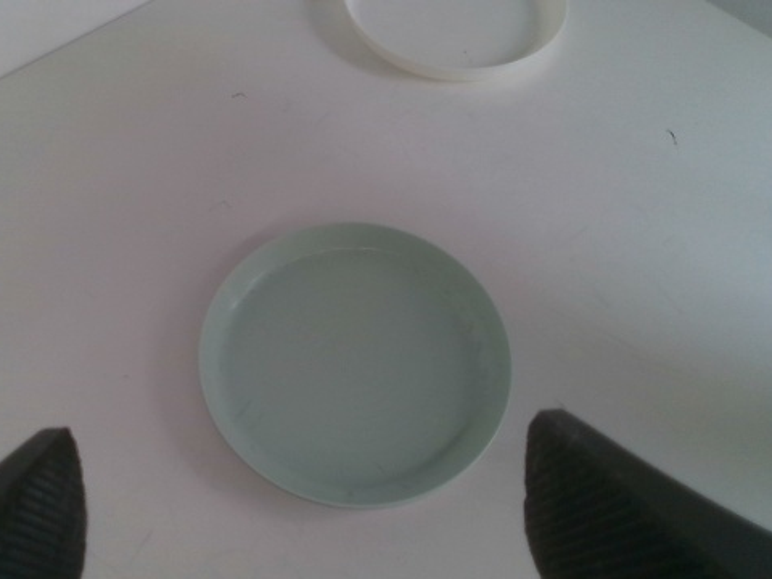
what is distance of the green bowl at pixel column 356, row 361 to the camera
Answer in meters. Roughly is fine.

0.47

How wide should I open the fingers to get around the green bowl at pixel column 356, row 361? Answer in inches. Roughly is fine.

8

